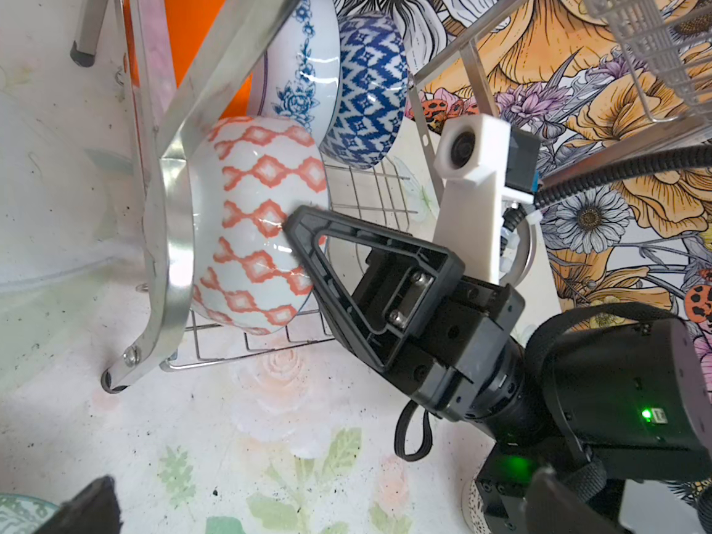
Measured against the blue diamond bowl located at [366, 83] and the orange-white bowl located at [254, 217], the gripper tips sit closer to the orange-white bowl.
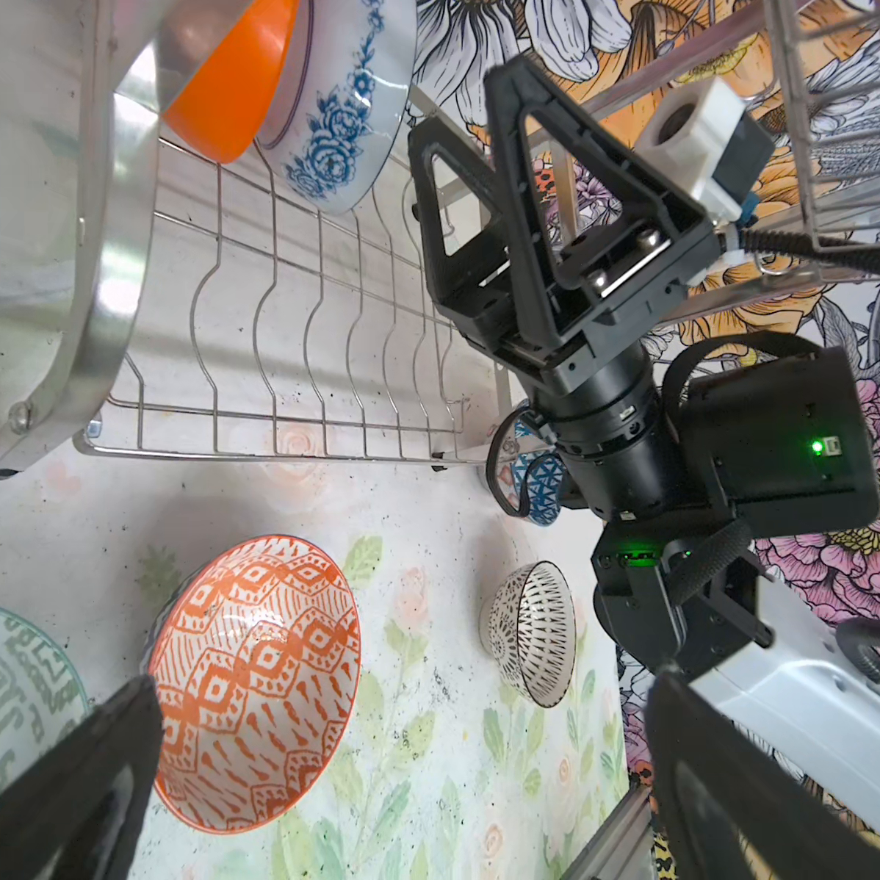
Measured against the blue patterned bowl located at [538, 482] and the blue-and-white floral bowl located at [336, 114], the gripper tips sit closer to the blue-and-white floral bowl.
